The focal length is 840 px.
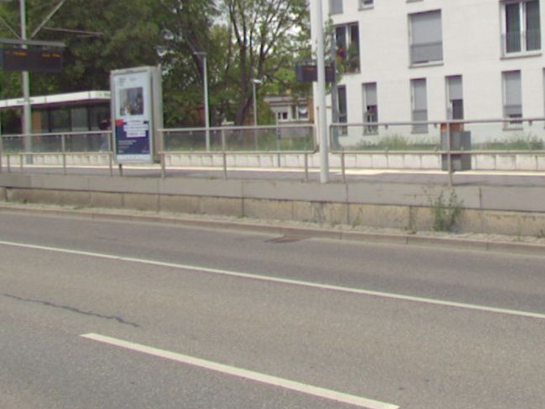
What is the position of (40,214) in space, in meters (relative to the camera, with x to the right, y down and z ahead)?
(-5.20, 0.18, 19.45)

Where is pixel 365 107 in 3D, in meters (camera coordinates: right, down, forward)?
(4.65, -4.64, 40.85)

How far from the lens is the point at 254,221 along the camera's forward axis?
47.3 feet

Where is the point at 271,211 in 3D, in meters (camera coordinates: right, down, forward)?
(0.01, 0.10, 14.11)

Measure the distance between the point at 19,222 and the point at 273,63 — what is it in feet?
155

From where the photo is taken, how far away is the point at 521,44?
34.6 meters

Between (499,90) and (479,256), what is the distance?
26.1m

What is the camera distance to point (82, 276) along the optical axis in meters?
10.8

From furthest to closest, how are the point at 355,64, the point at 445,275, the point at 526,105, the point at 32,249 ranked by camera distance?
the point at 355,64 → the point at 526,105 → the point at 32,249 → the point at 445,275

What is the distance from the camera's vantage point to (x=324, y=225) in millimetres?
13253

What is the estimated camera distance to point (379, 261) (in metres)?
11.1

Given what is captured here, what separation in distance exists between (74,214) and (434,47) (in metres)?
23.6

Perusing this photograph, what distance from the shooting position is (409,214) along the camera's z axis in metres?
12.0

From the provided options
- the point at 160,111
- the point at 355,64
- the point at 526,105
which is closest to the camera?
the point at 160,111

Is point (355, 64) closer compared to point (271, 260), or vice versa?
point (271, 260)

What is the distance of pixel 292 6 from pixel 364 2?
60.5 feet

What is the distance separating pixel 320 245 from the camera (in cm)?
1269

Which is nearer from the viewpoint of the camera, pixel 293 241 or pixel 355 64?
pixel 293 241

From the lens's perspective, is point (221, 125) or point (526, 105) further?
point (221, 125)

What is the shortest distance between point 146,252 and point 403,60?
27.8 m

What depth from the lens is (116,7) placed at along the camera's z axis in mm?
43312

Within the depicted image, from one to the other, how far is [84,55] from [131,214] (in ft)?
90.8

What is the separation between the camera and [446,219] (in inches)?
454
